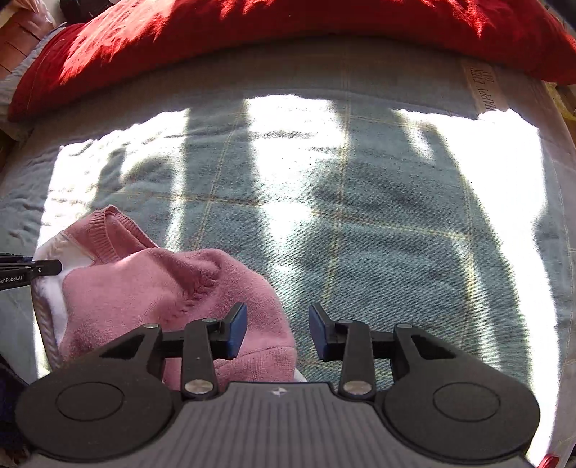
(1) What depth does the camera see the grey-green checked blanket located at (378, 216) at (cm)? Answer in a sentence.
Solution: I'd estimate 27.3 cm.
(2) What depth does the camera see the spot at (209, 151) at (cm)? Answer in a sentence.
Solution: I'd estimate 34.9 cm.
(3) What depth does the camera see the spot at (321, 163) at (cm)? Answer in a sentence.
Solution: I'd estimate 30.2 cm.
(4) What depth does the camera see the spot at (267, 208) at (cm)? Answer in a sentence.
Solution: I'd estimate 30.1 cm.
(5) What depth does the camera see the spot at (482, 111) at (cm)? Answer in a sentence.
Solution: I'd estimate 27.7 cm.
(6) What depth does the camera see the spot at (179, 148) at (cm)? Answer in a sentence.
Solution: I'd estimate 36.7 cm.
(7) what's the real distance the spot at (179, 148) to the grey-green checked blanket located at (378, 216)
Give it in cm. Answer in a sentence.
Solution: I get 29.6 cm.
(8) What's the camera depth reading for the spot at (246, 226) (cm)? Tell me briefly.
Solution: About 30.0 cm.
